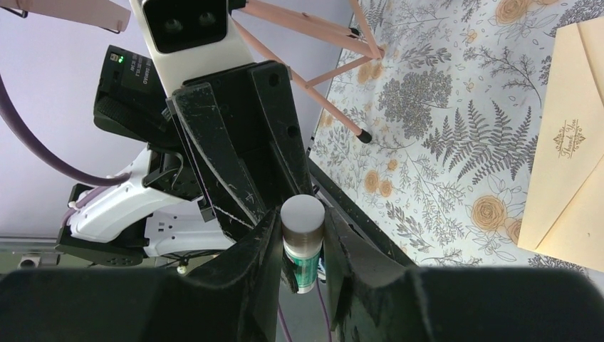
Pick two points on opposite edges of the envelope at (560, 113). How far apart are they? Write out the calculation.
True size ≈ 22.1 cm
Edges: (560, 28), (560, 258)
Apparent size = 258 - 28 = 230 px
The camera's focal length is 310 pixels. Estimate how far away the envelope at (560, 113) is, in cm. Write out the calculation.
Distance = focal length × true size / apparent size = 310 × 22.1 / 230 = 29.8 cm
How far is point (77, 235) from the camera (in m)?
0.400
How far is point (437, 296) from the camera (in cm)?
3.1
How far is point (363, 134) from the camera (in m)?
0.544
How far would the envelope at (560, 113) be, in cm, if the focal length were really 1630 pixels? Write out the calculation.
Distance = focal length × true size / apparent size = 1630 × 22.1 / 230 = 156.6 cm
